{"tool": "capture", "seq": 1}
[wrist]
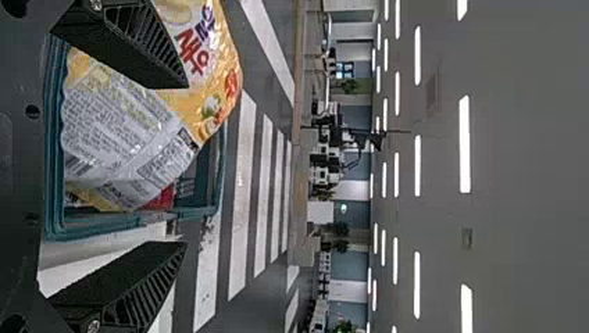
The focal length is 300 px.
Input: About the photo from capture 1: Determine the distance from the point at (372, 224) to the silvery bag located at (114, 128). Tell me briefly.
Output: Straight line: 13.79 m.
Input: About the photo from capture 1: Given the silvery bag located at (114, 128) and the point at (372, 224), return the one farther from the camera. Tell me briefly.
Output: The point at (372, 224) lies farther out.
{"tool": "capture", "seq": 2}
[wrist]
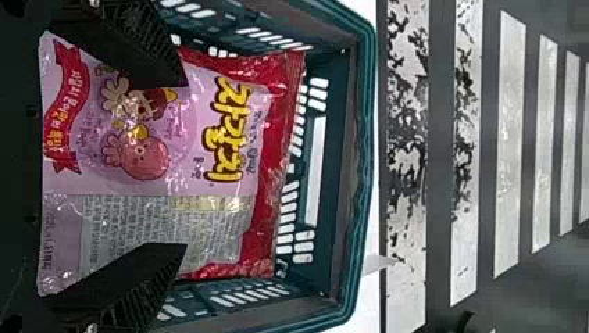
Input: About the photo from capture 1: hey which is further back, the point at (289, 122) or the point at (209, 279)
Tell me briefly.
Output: I'd go with the point at (289, 122).
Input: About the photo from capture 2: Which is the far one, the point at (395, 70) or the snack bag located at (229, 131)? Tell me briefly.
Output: I'd go with the point at (395, 70).
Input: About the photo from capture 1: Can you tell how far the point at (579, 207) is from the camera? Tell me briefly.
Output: Maybe 2.02 m.
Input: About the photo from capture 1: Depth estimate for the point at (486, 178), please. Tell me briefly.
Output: I'd estimate 3.30 m.
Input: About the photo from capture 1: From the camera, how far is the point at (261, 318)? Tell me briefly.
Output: Its depth is about 4.40 m.
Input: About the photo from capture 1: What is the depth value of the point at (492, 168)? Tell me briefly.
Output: About 3.19 m from the camera.
